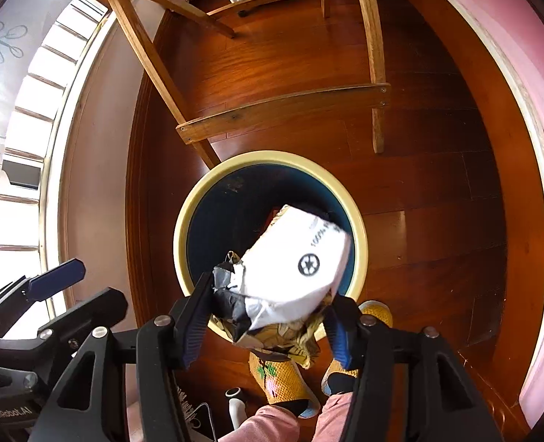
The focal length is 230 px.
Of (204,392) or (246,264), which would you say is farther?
(204,392)

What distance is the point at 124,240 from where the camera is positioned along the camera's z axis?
1.710 feet

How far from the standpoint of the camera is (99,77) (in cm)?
39.3

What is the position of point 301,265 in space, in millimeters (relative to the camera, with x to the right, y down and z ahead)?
(11, 18, 86)

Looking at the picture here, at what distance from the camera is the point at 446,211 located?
0.38 metres

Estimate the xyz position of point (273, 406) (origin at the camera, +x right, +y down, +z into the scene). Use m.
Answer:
(0.005, 0.387, 0.350)

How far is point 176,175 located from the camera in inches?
22.95

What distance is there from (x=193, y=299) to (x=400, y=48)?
2.313 feet

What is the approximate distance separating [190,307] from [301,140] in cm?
46.0

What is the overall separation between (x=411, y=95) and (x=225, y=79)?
1.627ft

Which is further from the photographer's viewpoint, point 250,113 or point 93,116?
point 93,116

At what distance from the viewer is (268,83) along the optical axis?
498 millimetres

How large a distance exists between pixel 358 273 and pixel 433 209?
12.52 inches

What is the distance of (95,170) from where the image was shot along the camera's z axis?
0.43 m

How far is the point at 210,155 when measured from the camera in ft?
1.54

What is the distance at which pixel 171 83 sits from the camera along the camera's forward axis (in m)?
0.33

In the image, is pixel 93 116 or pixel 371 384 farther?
pixel 93 116

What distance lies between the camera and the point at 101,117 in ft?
1.41

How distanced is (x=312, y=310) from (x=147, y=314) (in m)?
0.66

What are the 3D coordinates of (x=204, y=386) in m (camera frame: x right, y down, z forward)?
(-0.202, 0.509, 0.527)

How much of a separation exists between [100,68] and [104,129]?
204 mm

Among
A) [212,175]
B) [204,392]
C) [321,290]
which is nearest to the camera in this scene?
[321,290]

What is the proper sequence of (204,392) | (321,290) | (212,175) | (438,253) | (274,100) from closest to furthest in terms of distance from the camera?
1. (321,290)
2. (212,175)
3. (274,100)
4. (438,253)
5. (204,392)
